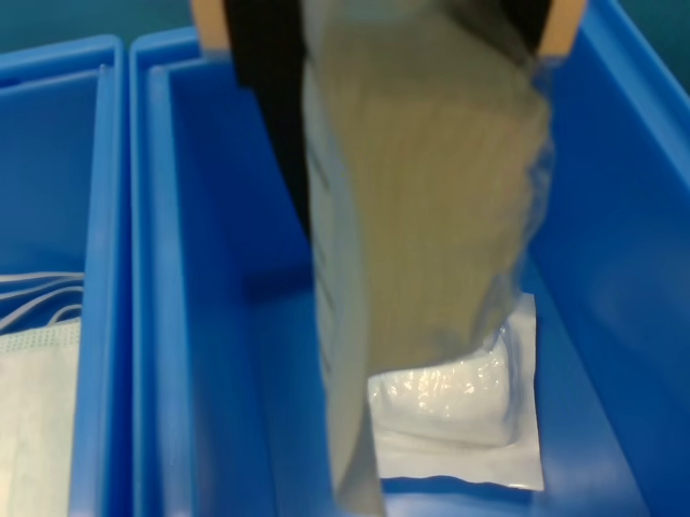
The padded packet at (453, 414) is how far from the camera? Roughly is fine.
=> 24 cm.
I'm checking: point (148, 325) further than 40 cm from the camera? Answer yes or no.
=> No.
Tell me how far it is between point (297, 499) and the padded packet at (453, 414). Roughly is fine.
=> 6 cm.
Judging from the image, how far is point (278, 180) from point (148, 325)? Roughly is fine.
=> 11 cm.
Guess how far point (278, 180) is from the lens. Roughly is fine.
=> 26 cm.
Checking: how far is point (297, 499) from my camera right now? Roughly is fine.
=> 24 cm.
